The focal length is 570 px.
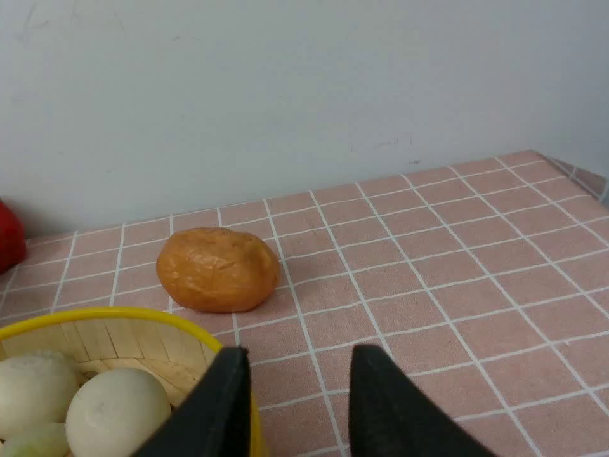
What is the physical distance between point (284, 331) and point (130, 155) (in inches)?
10.48

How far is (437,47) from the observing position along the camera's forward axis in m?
0.56

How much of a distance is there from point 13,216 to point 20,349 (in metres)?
0.23

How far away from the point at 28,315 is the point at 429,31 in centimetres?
43.4

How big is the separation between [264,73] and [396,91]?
0.430 ft

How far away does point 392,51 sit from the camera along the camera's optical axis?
0.55 meters

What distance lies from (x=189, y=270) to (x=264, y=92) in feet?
0.73

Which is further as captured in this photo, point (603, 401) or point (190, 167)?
point (190, 167)

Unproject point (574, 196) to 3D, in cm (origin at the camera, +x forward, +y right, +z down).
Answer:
(52.2, 23.8, -2.8)

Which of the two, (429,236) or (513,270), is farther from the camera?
(429,236)

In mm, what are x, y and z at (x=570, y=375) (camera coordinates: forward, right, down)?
(343, 155, 86)

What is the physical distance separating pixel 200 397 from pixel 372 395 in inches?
1.11

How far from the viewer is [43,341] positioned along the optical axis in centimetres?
35.2

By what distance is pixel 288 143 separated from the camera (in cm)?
58.1

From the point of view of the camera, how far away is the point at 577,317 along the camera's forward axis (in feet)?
1.26

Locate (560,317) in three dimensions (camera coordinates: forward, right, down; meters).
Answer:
(0.387, 0.168, 0.058)

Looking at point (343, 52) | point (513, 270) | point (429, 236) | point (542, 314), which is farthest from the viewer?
point (343, 52)

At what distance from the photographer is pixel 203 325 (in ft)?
1.38

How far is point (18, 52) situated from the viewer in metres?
0.50

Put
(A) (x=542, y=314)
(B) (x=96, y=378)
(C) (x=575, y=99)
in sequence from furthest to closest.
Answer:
1. (C) (x=575, y=99)
2. (A) (x=542, y=314)
3. (B) (x=96, y=378)

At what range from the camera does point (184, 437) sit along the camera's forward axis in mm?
80

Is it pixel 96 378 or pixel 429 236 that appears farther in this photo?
pixel 429 236

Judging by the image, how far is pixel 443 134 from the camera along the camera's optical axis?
0.60m
